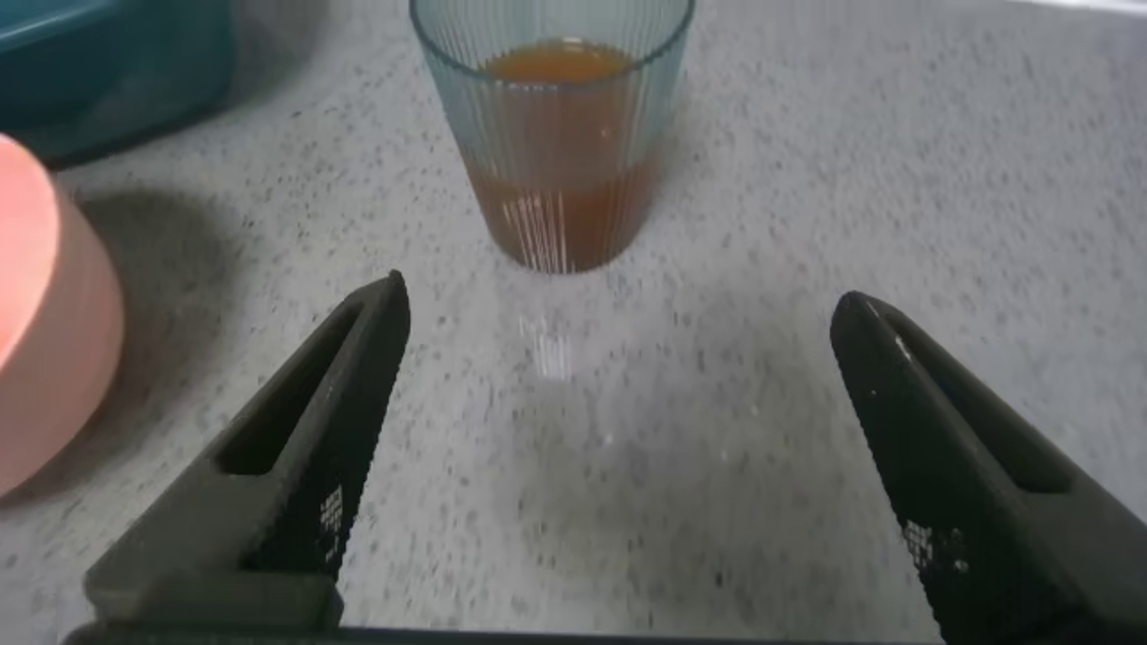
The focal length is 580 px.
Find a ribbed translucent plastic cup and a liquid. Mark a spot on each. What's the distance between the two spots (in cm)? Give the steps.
Ribbed translucent plastic cup: at (570, 43), depth ≈ 22.0 cm
Liquid: at (563, 187), depth ≈ 19.2 cm
Offset in the image plane ≈ 6.1 cm
Depth offset = 22.0 - 19.2 = 2.8 cm
Straight-line distance = √(offset in the image plane² + depth offset²) = √(6.1² + 2.8²) = 6.7 cm
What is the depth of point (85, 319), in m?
0.19
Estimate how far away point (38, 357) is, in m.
0.17
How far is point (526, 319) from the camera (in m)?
0.24
